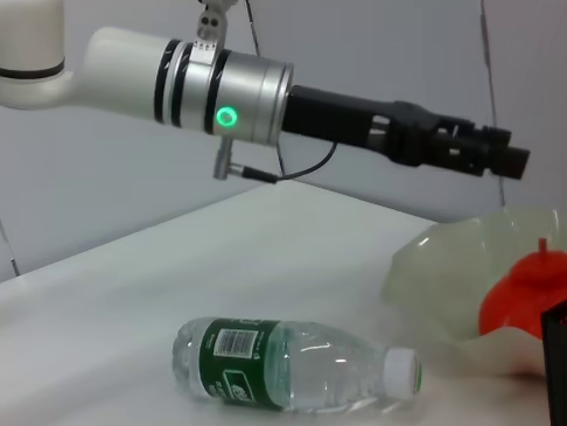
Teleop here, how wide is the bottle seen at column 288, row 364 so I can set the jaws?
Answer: 6.1 centimetres wide.
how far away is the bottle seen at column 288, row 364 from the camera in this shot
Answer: Around 48.5 centimetres.
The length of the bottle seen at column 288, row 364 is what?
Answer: Around 18.3 centimetres long.
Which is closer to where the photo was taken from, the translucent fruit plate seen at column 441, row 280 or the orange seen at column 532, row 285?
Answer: It's the orange.
